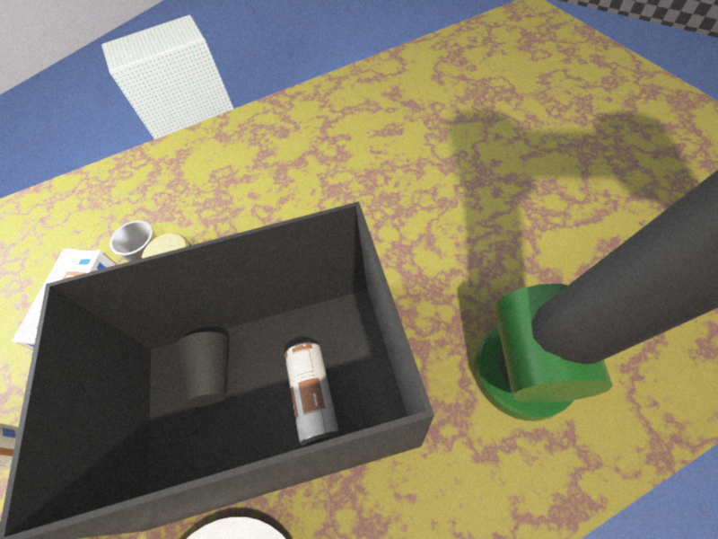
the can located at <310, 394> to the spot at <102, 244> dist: 21.5in
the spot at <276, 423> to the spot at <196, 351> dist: 6.1in
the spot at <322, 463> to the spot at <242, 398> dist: 8.7in
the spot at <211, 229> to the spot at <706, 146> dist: 38.6in
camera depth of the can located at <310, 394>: 20.7in
